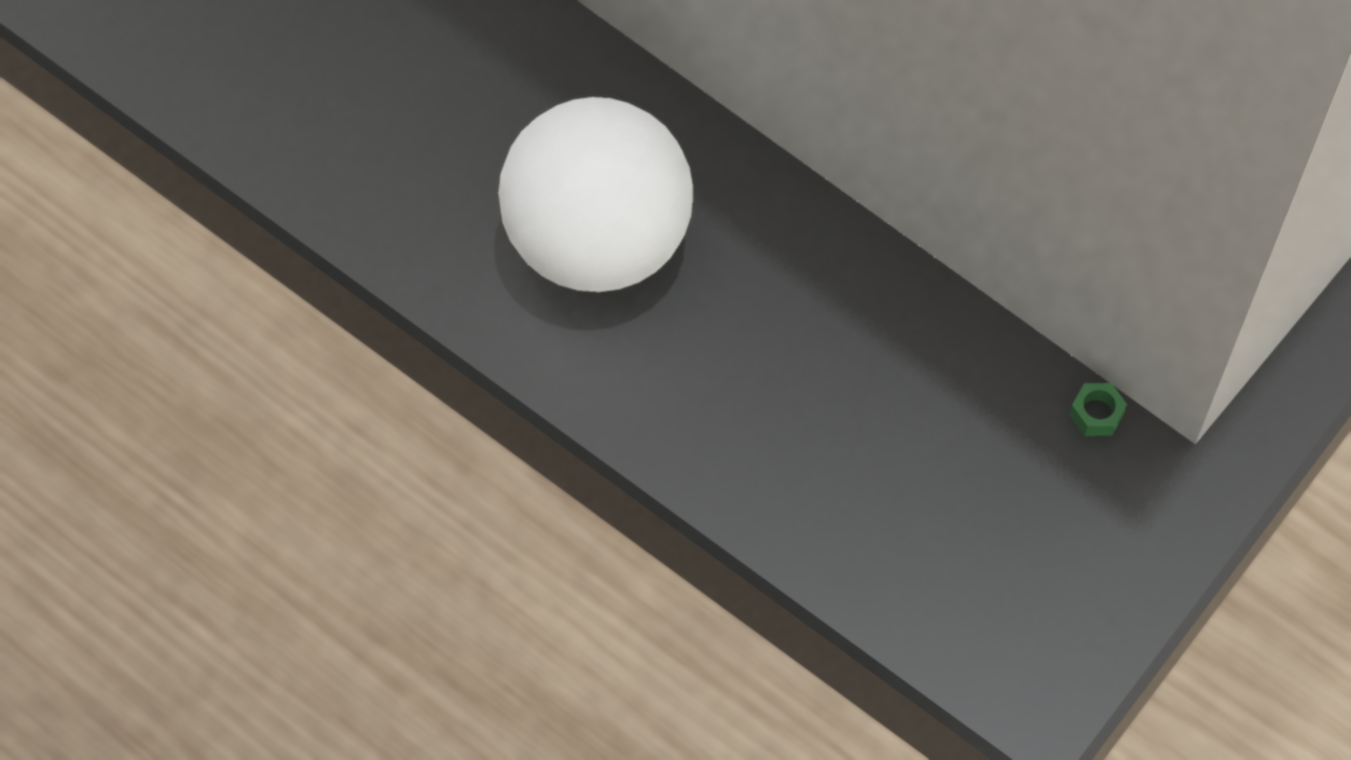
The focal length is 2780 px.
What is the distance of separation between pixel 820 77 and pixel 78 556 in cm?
85.1

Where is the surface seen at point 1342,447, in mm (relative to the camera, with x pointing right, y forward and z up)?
(325, 1354, -33)

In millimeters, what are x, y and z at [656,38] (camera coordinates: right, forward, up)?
(-4, 601, 74)

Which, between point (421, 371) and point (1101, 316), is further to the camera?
point (421, 371)

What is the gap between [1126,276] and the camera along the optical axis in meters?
0.535

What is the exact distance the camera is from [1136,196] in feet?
1.672

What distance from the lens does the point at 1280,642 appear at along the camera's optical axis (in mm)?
1312

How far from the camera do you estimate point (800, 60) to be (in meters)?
0.562

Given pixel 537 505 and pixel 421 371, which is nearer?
pixel 421 371

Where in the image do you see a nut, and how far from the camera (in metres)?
[1101, 394], 0.571 metres

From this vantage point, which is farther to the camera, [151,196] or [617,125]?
[151,196]

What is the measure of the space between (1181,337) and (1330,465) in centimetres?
84.2

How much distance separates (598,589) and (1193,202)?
2.791ft

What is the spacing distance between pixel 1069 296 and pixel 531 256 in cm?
10.9

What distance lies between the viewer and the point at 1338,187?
0.509 m

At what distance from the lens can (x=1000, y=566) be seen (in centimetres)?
55.8

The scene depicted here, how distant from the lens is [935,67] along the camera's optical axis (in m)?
0.525

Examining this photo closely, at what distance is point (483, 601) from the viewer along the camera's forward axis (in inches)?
52.19
